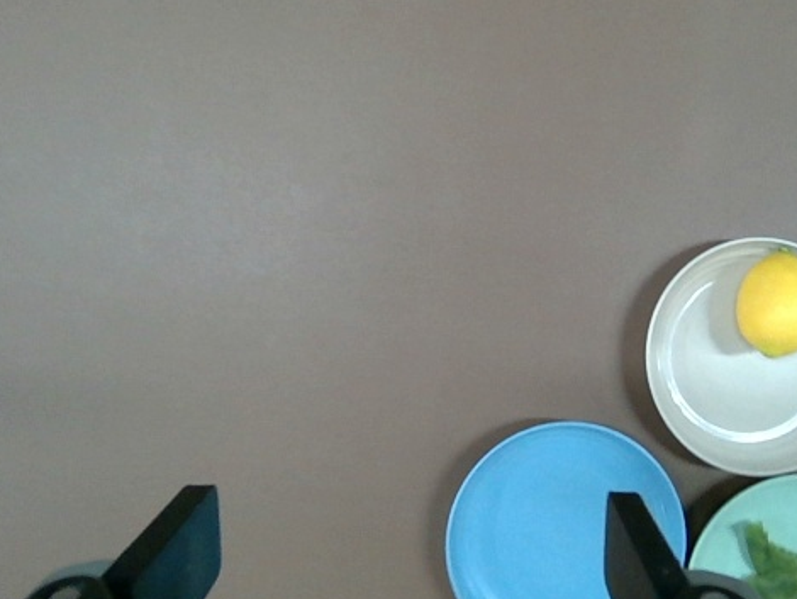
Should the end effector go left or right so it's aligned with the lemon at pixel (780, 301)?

right

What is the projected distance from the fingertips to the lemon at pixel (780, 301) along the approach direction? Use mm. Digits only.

350

